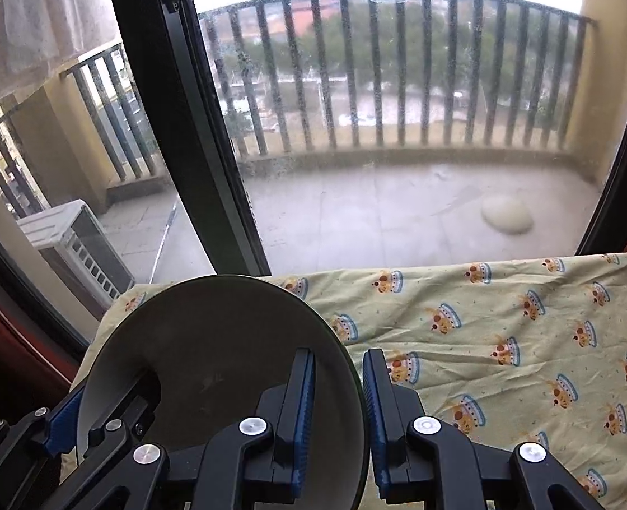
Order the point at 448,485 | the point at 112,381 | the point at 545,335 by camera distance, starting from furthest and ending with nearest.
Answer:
the point at 545,335
the point at 112,381
the point at 448,485

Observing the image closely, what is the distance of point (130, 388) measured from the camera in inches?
4.99

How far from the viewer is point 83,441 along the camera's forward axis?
0.344 ft

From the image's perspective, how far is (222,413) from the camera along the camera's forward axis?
0.457ft

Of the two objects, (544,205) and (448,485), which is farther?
(544,205)

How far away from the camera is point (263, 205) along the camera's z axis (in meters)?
0.614

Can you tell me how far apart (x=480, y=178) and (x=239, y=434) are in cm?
58.4

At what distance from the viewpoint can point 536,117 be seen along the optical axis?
44.3 cm

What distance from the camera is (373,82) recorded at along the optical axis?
0.445 m

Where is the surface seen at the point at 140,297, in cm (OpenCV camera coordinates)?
(-24.6, 5.7, 44.2)

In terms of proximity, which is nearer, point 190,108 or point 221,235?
point 190,108

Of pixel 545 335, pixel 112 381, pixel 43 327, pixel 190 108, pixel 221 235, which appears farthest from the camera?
pixel 43 327

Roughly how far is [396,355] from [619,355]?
28.7 cm

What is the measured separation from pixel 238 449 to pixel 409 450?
41 millimetres

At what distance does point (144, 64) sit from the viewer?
355 mm

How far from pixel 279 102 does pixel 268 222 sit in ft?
0.782

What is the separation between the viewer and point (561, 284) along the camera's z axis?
1.189 ft

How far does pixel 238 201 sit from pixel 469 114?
405mm

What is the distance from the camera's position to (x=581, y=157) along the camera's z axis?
47.2 centimetres

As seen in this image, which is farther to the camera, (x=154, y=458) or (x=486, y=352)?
(x=486, y=352)

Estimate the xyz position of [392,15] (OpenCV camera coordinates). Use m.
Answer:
(0.098, -0.320, 0.370)

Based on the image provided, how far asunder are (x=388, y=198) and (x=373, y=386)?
0.521 meters

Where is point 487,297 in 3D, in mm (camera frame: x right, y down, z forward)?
(208, 50, 372)
